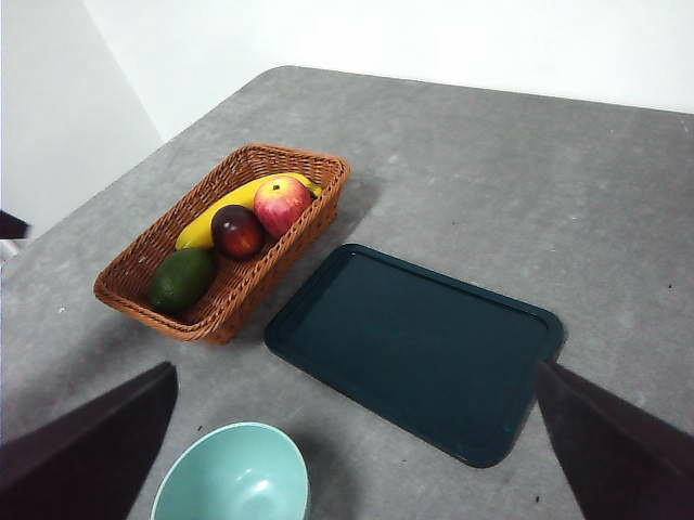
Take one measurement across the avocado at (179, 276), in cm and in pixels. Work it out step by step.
True size ≈ 6.0 cm
Edge pixels: (163, 261), (200, 297)
Size in the image = √((200 − 163)² + (297 − 261)²) = 52 px
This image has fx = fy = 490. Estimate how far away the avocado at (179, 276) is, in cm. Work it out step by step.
Distance from the camera = focal length × true size ÷ size in the image = 490 × 6.0 ÷ 52 = 56.5 cm
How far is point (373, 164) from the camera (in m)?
0.714
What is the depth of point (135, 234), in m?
0.716
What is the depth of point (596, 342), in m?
0.444
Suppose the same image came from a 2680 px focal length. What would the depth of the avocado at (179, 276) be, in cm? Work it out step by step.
Distance from the camera = focal length × true size ÷ size in the image = 2680 × 6.0 ÷ 52 = 309.2 cm
